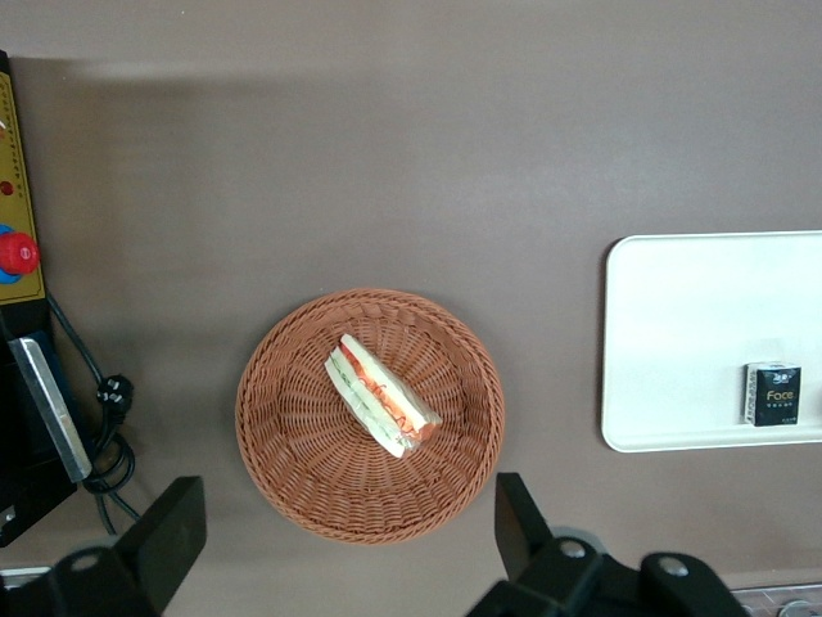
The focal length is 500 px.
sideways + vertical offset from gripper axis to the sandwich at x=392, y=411 0.8 centimetres to the left, then 9.6 centimetres down.
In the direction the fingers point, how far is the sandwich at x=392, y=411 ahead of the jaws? 31.6 centimetres.
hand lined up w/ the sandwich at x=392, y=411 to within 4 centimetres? No.
